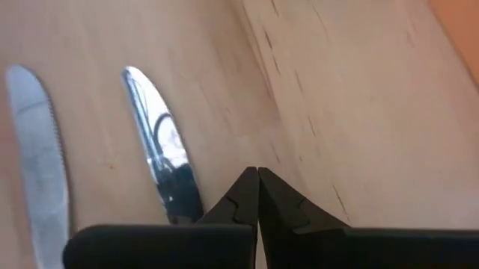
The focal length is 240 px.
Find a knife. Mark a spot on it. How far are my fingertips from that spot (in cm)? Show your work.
Where the fingertips would meet: pixel (261, 177), depth ≈ 10.9 cm
Knife: pixel (162, 168), depth ≈ 12.0 cm
Ahead = object depth − fingertip depth = 12.0 − 10.9 = 1.1 cm
Right of the fingertips ≈ -4.8 cm
Down from the fingertips ≈ -0.2 cm
Distance = √(ahead² + right² + down²) = √(1.1² + (-4.8)² + (-0.2)²) = 4.9 cm
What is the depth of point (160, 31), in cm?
13.3
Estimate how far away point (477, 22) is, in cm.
13.6
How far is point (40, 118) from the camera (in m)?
0.123
